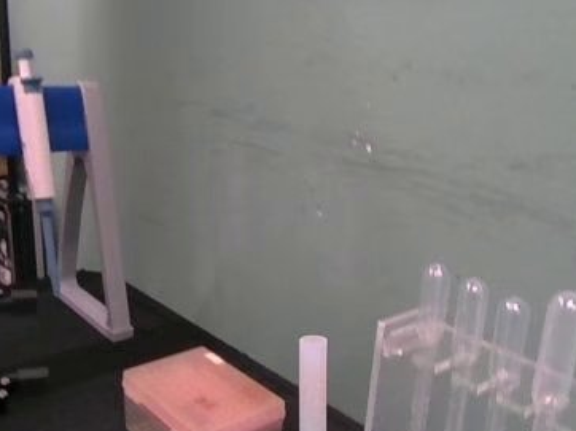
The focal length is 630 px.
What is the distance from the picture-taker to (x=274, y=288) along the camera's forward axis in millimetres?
1056

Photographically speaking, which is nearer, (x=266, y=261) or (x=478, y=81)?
(x=478, y=81)

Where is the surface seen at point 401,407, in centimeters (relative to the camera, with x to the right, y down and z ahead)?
(6.2, 10.5, 33.9)

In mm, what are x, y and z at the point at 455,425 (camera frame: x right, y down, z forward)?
(85, 106, 315)

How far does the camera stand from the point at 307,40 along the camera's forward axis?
3.009 ft

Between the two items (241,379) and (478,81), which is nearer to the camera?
(241,379)

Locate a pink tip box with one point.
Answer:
(204, 419)

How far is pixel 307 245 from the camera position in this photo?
97.8 centimetres

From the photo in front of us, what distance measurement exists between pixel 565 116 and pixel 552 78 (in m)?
0.042

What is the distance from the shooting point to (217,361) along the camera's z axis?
54.1 centimetres

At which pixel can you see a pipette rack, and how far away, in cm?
(393, 393), 33.1 cm

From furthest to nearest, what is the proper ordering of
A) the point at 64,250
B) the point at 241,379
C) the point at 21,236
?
the point at 21,236 → the point at 64,250 → the point at 241,379

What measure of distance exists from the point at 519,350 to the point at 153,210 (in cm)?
112.1

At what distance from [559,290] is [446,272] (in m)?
0.435

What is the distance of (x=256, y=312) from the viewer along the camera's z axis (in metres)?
1.106

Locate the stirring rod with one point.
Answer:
(312, 419)

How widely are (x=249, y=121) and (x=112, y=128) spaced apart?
1.651ft

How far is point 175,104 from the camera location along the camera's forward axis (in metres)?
1.203

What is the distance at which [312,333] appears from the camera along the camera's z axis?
3.281 feet

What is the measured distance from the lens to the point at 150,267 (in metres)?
1.379
